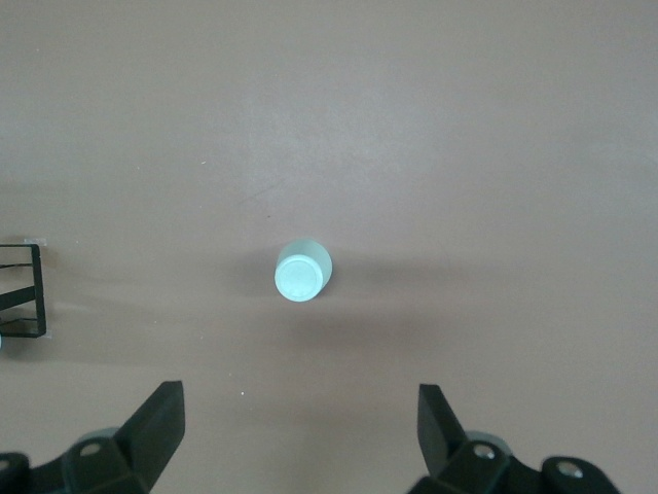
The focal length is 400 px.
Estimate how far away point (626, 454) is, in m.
0.568
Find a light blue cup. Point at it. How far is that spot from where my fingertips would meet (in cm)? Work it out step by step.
Where the fingertips would meet: at (305, 393), depth ~ 16.4 cm
Light blue cup: at (302, 273), depth ~ 45.8 cm
Forward = object depth - fingertip depth = 45.8 - 16.4 = 29.4 cm
Right of the fingertips ~ -2.2 cm
Down from the fingertips ~ -3.1 cm
Distance = sqrt(forward**2 + right**2 + down**2) = sqrt(29.4**2 + (-2.2)**2 + (-3.1)**2) = 29.6 cm
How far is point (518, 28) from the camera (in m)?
0.494
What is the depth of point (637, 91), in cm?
50.1
